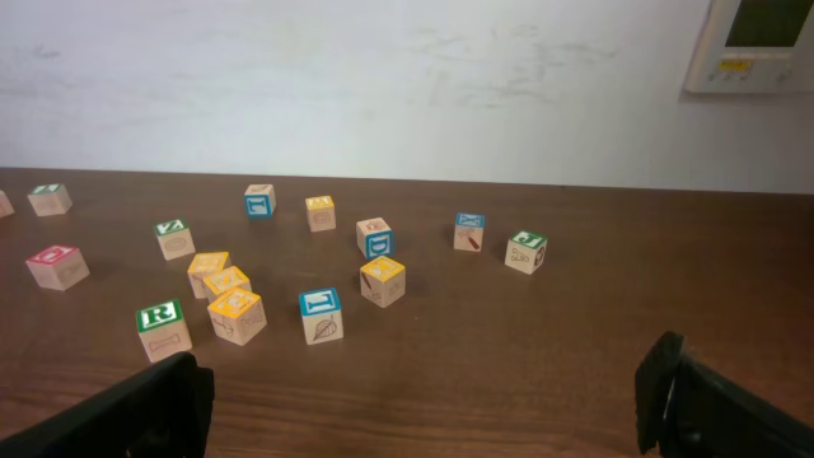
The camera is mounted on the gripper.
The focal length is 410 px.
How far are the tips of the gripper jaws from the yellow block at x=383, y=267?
Approximately 28.0cm.
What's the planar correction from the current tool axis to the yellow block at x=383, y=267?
Left 2.0cm, down 11.7cm.
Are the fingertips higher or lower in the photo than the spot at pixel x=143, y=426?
Higher.
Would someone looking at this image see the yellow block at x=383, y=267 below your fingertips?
No.
